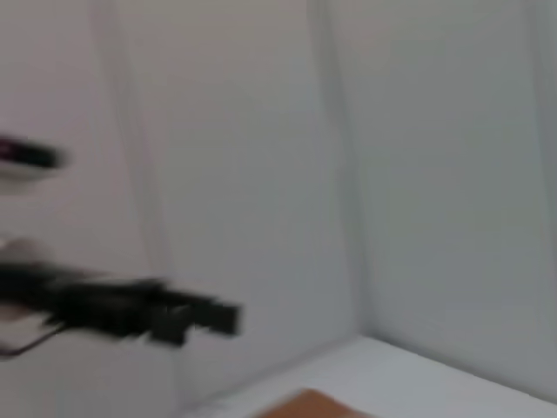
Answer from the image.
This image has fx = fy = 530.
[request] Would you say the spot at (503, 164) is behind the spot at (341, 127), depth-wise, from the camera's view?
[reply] no
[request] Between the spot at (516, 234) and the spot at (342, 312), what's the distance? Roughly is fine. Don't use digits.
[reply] three hundred ninety-two millimetres
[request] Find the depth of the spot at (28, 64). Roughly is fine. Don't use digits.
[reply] six hundred eighty-one millimetres
